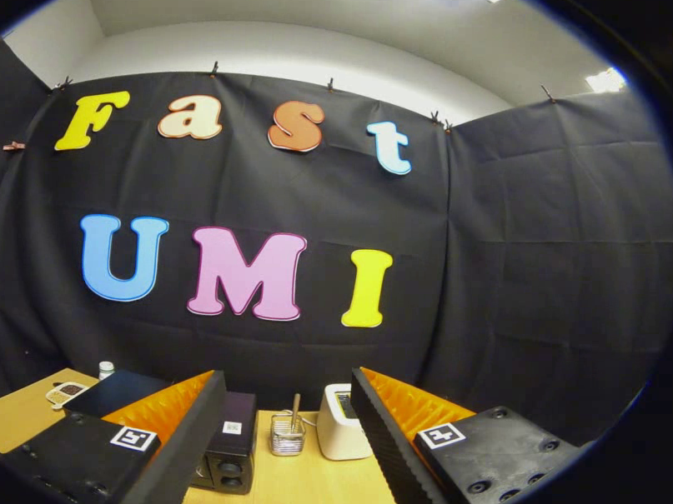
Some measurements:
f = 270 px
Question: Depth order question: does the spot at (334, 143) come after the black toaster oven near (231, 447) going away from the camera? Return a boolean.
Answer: true

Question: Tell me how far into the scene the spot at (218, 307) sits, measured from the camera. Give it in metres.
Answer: 0.784 metres

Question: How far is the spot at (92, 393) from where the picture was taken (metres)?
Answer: 0.306 metres

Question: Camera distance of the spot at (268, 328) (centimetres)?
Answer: 82.7 centimetres

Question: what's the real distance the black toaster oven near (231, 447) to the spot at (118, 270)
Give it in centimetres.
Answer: 74.1 centimetres

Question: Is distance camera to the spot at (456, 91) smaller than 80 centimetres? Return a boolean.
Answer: false

